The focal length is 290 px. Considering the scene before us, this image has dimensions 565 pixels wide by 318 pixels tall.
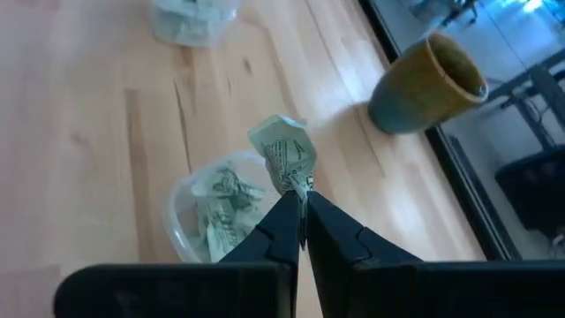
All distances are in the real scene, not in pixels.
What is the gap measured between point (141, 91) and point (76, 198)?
10.4 centimetres

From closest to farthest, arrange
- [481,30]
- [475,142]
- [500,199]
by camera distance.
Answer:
[500,199]
[475,142]
[481,30]

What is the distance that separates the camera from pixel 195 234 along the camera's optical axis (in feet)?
0.689

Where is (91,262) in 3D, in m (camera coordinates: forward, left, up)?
(0.180, 0.120, -0.066)

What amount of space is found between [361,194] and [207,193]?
7.29 inches

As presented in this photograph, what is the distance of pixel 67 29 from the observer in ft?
0.801

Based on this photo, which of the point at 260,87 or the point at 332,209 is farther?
the point at 260,87

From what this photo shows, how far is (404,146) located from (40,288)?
39.5 centimetres

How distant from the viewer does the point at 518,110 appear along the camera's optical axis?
253.8 centimetres

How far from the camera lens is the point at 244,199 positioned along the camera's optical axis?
7.76 inches

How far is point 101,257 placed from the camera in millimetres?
184

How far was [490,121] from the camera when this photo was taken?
97.98 inches

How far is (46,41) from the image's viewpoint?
0.231 metres

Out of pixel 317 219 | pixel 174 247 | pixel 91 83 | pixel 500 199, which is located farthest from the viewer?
pixel 500 199

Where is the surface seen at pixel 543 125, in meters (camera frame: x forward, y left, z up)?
(2.361, -2.175, 0.264)

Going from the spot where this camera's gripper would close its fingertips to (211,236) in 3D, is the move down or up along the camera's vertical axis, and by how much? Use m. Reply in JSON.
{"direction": "down", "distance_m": 0.029}

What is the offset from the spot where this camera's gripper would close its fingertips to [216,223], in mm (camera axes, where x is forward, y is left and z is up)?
(73, 51, -23)

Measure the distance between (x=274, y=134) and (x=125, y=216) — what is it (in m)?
0.144

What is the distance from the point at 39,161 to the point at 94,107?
0.056 metres

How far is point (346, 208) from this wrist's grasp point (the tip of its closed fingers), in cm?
19.9

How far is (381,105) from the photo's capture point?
356 mm

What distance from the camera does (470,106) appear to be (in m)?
0.313

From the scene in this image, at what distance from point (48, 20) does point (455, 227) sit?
481mm

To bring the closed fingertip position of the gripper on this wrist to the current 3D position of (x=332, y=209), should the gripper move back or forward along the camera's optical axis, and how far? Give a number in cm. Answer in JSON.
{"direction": "back", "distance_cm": 2.1}

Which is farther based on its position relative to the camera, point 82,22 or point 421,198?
point 421,198

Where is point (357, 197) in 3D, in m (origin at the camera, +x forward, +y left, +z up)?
(0.311, -0.083, -0.043)
